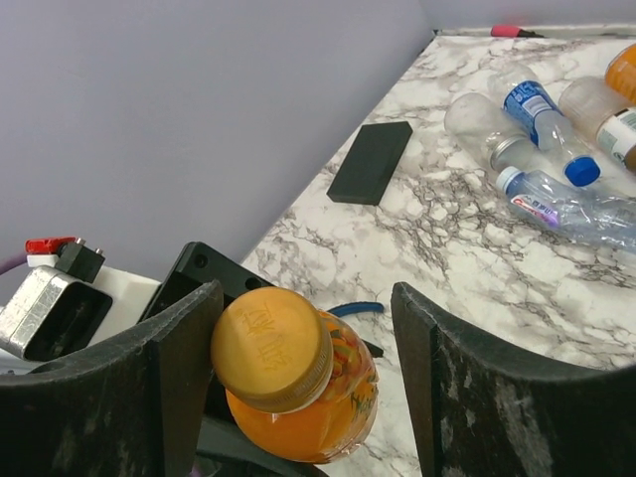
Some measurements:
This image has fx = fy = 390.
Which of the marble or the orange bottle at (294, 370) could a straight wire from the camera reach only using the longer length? the marble
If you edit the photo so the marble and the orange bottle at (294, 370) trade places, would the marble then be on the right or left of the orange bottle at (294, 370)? left
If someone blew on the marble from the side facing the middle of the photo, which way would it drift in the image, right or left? right
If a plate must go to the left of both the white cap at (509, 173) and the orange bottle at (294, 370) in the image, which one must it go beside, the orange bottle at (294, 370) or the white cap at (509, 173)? the orange bottle
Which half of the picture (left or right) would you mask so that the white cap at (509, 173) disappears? right
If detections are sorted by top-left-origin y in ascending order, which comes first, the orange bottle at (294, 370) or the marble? the marble
